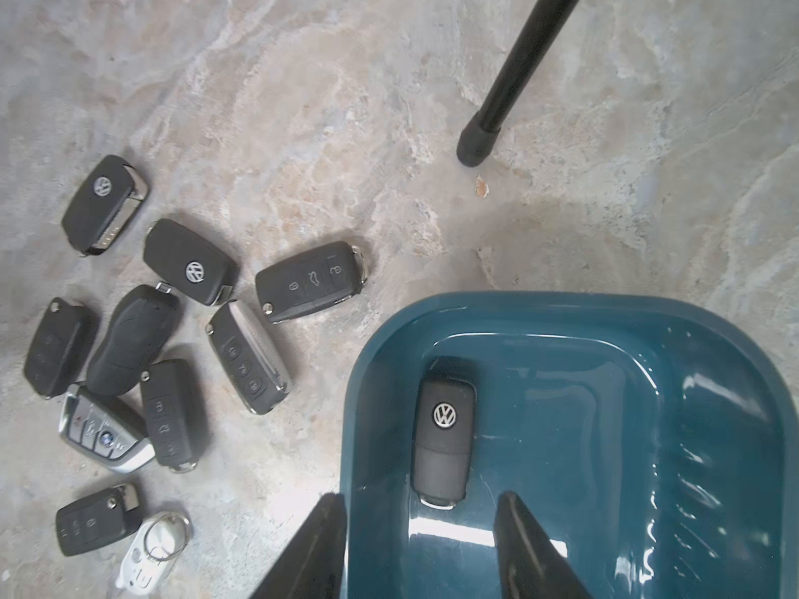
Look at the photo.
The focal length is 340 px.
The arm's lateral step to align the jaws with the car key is 0.5 inches right.
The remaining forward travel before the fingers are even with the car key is 3.0 inches.
